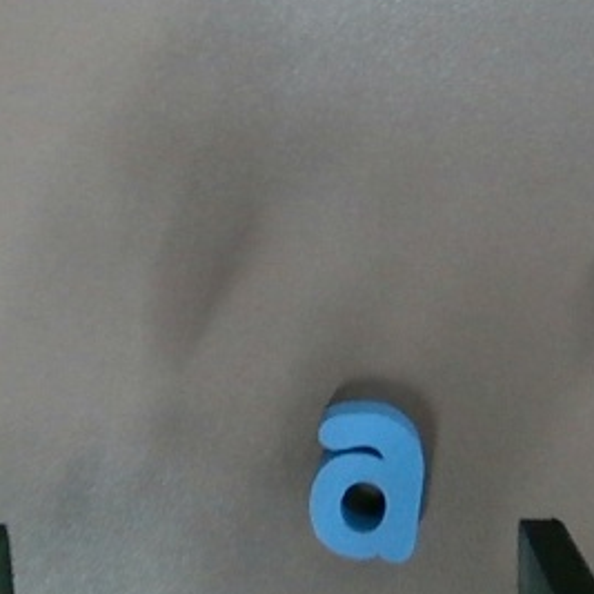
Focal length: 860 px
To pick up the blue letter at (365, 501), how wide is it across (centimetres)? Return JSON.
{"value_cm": 2.2}
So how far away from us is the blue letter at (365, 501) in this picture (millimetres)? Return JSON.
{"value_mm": 193}
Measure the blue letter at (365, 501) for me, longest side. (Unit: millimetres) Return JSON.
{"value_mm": 35}
